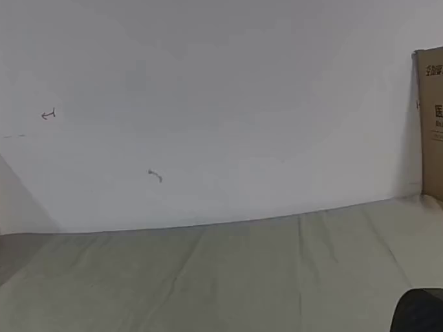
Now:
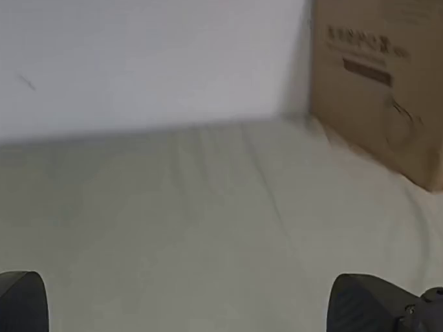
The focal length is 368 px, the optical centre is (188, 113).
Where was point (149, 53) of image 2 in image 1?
[271, 144]
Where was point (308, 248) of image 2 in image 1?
hidden
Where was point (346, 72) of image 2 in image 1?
out of view
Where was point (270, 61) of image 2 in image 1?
[383, 145]
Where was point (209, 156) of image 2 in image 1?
[335, 238]
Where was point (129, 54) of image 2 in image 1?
[252, 146]
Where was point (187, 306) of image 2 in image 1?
out of view
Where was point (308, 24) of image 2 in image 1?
[415, 105]
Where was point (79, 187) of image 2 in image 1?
[213, 268]
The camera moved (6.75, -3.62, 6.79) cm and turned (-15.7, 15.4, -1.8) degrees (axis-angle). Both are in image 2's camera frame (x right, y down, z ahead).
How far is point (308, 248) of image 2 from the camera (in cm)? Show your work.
Match in image 1: hidden, so can't triangulate
Estimated depth ≈ 57.1 cm
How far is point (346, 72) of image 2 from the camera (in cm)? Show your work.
Match in image 1: out of view, so can't triangulate
Estimated depth ≈ 103.4 cm
